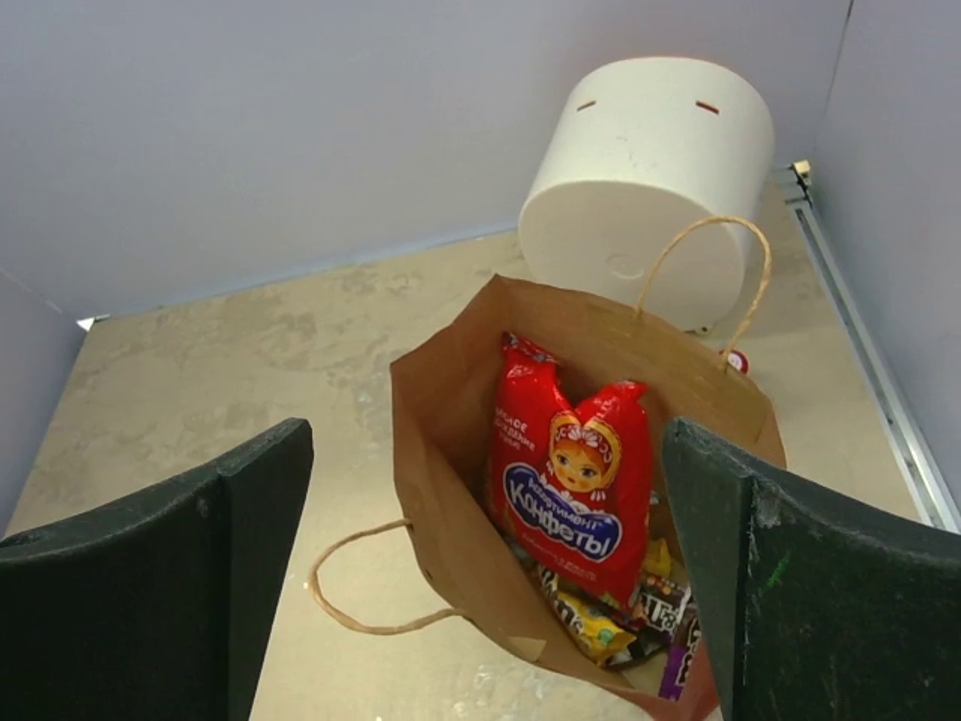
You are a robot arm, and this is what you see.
For the paper bag at (x=605, y=341) versus the red candy bag at (x=572, y=469) in the camera frame, the vertical direction is up.
Horizontal direction the red candy bag at (x=572, y=469) must be moved in the image to align with the gripper: left.
In image terms, to be aligned with the gripper, the paper bag at (x=605, y=341) must travel to the left.
